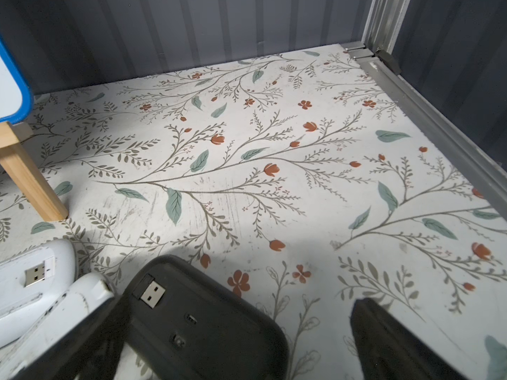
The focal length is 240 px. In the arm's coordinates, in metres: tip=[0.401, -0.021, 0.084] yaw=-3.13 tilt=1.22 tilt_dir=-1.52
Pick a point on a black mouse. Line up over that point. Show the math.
Black mouse: at (207, 334)
Going straight down, the gripper lands at: (250, 338)
Offset right in the image ≈ -0.025 m
Offset up in the image ≈ 0.002 m
Image right, in the arm's axes = (cos(yaw), sin(yaw)) = (cos(-3.13), sin(-3.13)) = (-1.000, -0.012)
Image up, in the arm's axes = (-sin(yaw), cos(yaw)) = (0.012, -1.000)
Move = offset right × image right + offset up × image up = -0.025 × (-1.000, -0.012) + 0.002 × (0.012, -1.000) = (0.025, -0.002) m
Goal = tip + move = (0.401, -0.021) + (0.025, -0.002) = (0.426, -0.023) m
Length of the move = √(0.025² + (-0.002)²) = 0.025 m
Lined up to begin with (within 0.02 m)? 0.025 ≥ 0.02, so no
